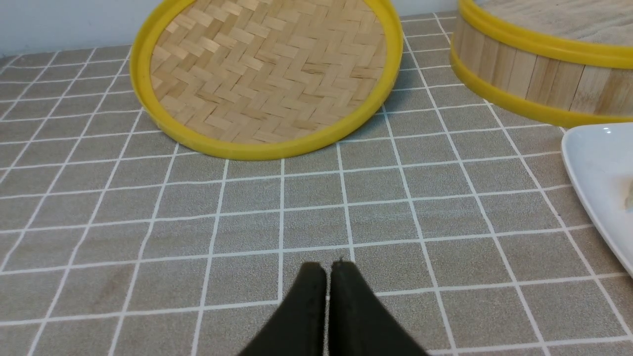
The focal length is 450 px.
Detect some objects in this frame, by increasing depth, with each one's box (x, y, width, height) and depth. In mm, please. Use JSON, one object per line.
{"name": "white plate", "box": [562, 123, 71, 152], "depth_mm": 330}
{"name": "round woven bamboo tray", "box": [451, 0, 182, 127], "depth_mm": 368}
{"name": "round woven bamboo tray", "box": [131, 0, 272, 160], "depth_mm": 443}

